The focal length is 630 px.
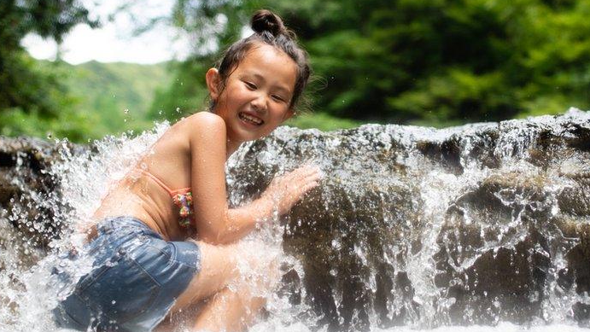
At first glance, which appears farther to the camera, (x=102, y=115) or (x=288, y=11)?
(x=102, y=115)

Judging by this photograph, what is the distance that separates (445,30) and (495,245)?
12001mm

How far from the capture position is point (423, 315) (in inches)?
105

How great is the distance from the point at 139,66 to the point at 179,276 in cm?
5158

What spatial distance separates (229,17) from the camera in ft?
32.2

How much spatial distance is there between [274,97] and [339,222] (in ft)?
2.08

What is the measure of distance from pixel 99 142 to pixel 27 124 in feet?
45.2

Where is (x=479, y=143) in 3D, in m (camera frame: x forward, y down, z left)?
(3.02, -0.11, -0.90)

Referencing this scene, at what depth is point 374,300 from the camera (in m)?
2.74

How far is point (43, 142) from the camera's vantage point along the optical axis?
3.82 meters

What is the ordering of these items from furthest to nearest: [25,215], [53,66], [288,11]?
1. [288,11]
2. [53,66]
3. [25,215]

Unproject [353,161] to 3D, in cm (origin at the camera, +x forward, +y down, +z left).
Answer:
(311, -2, -29)

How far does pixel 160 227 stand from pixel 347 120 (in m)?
12.0

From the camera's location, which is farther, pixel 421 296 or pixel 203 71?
pixel 203 71

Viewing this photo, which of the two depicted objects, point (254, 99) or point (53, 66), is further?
point (53, 66)

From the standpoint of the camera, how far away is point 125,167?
8.64 ft

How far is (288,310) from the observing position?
8.91 ft

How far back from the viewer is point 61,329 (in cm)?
225

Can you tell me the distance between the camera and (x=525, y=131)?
293 cm

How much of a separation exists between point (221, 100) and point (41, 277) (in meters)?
1.15

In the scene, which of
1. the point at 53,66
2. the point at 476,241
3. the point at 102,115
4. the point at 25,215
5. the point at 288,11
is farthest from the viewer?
the point at 102,115

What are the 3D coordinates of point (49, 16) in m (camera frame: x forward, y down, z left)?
(7.40, -1.71, 2.80)

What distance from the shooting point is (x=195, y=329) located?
2.15 metres
